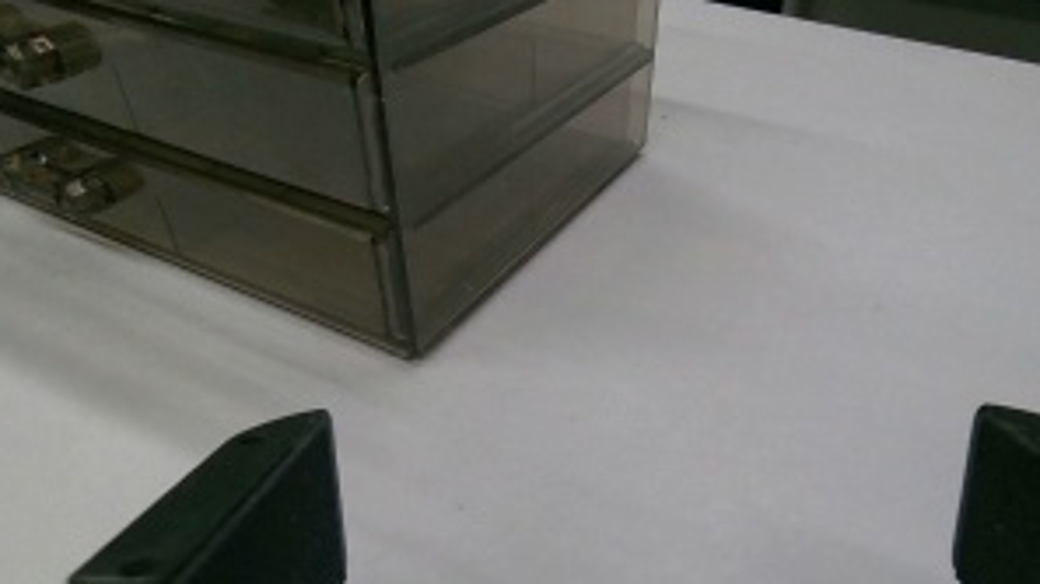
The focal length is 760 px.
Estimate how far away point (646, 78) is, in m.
0.251
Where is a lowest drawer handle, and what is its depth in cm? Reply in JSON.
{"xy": [75, 180], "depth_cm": 19.8}
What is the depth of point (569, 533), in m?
0.150
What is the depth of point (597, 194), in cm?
24.8
